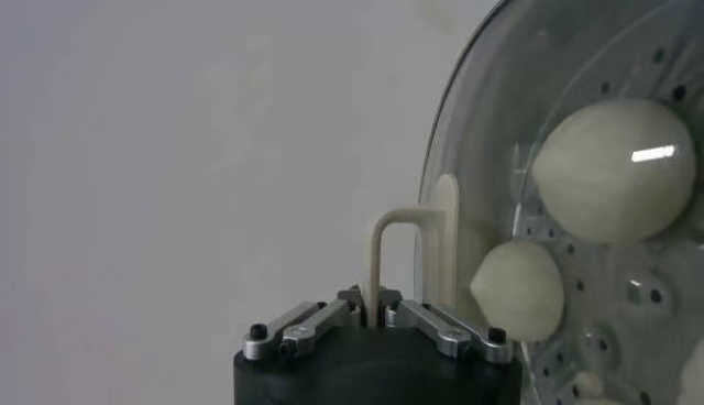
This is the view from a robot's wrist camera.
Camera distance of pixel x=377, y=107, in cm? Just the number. 54.1
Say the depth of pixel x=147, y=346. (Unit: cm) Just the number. 50.7
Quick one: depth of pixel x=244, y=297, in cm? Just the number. 51.9
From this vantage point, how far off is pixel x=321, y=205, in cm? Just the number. 53.1
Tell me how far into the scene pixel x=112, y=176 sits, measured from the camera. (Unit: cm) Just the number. 51.0
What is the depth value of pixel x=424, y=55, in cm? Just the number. 54.7
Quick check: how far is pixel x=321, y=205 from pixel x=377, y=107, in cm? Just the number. 16.8
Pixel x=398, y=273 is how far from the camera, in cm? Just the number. 53.4
